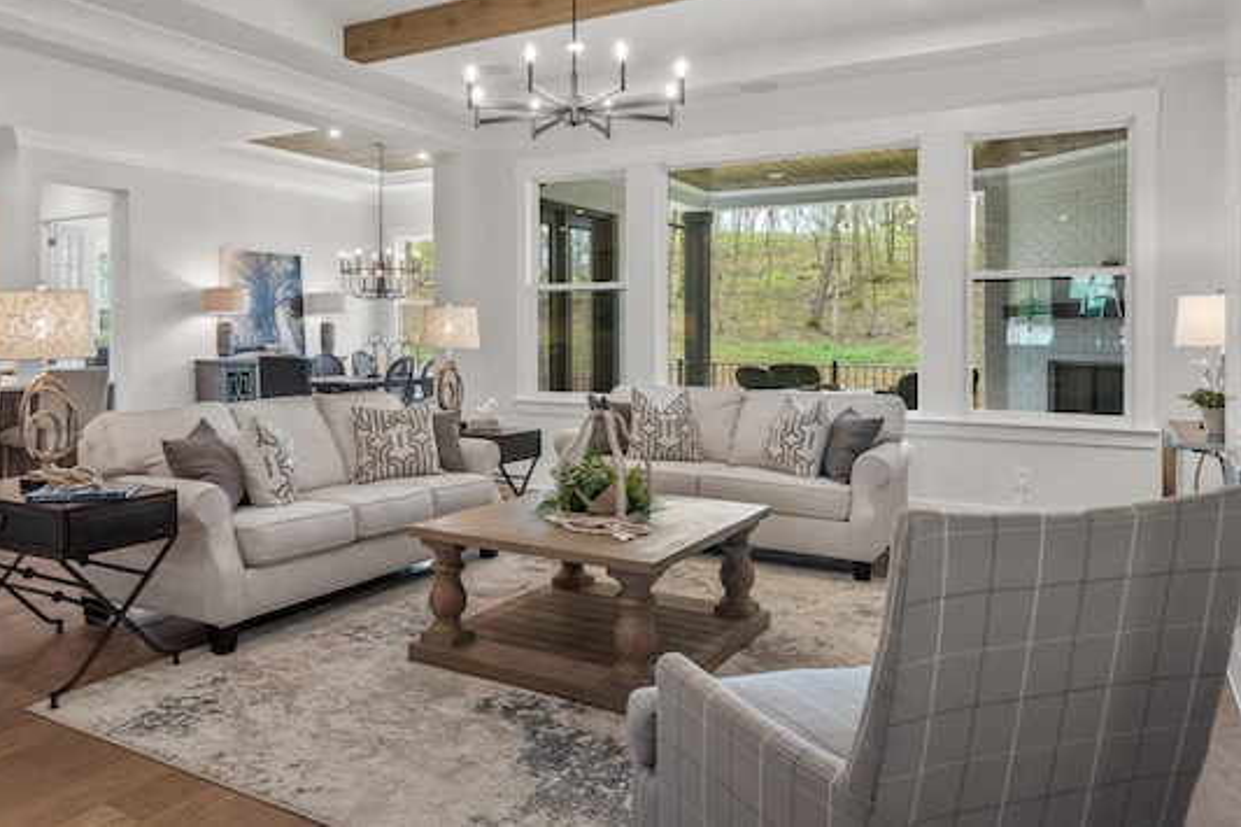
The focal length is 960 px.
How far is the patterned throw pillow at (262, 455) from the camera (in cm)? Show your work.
Edges: (256, 415), (276, 507)
True size ≈ 40.2 cm
Apparent size = √((276 - 256)² + (507 - 415)²) = 94 px
Distance = focal length × true size / apparent size = 960 × 40.2 / 94 = 410.6 cm
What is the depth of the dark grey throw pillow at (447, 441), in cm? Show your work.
Edges: (442, 411), (454, 472)
True size ≈ 33.8 cm
Apparent size = √((454 - 442)² + (472 - 411)²) = 62 px
Distance = focal length × true size / apparent size = 960 × 33.8 / 62 = 523.4 cm
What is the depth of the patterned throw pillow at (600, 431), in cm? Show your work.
Edges: (601, 393), (601, 454)
True size ≈ 36.8 cm
Apparent size = 454 - 393 = 61 px
Distance = focal length × true size / apparent size = 960 × 36.8 / 61 = 579.1 cm
